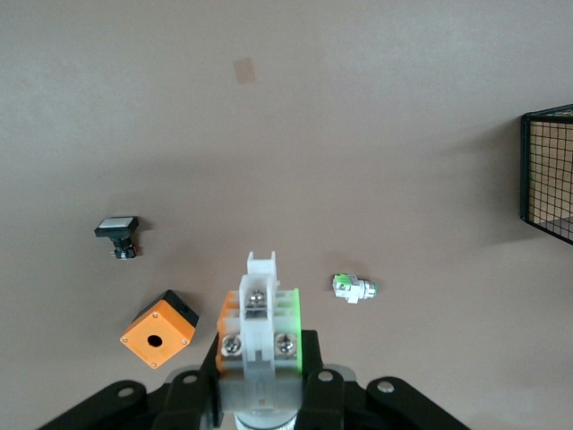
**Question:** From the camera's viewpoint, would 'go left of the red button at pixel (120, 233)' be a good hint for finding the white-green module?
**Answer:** no

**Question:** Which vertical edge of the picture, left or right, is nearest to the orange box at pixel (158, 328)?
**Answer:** left

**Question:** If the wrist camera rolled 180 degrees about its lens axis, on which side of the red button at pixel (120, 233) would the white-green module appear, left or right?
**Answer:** left

